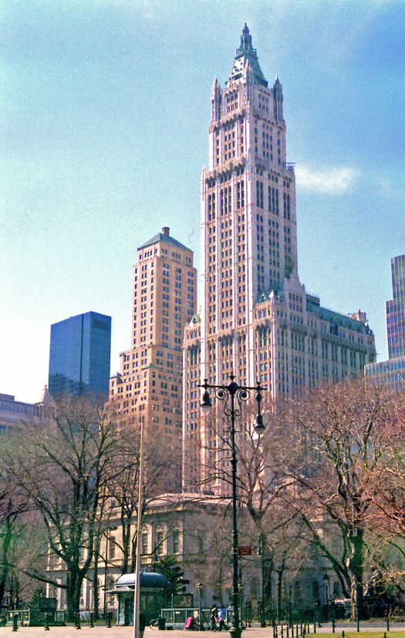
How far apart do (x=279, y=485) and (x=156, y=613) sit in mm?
15525

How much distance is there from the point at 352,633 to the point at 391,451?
906cm

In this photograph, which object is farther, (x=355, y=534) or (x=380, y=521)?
(x=355, y=534)

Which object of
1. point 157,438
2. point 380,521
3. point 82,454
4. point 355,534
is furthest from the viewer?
point 157,438

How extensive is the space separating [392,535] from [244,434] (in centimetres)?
3327

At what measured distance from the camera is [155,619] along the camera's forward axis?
191ft

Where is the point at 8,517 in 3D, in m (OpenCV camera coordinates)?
(-15.80, 16.21, 67.75)

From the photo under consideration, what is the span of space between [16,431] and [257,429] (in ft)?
144

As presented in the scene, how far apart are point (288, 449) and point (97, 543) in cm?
1883

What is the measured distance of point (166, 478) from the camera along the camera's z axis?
77750mm

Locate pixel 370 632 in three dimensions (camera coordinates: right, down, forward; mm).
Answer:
(8272, 15424, 40844)

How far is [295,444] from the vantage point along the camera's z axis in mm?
64688

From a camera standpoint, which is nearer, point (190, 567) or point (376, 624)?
point (376, 624)

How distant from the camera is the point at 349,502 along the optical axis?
53.7m

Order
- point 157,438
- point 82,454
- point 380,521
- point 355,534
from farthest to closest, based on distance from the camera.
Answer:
point 157,438 → point 82,454 → point 355,534 → point 380,521

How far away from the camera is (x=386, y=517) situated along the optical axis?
36625 mm

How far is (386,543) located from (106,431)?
30.9 meters

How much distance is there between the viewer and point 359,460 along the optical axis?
5119 cm

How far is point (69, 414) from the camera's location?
69.3 meters

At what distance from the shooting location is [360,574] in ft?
180

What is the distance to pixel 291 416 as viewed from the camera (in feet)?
206

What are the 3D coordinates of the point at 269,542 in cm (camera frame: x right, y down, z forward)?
(492, 1636, 6084)
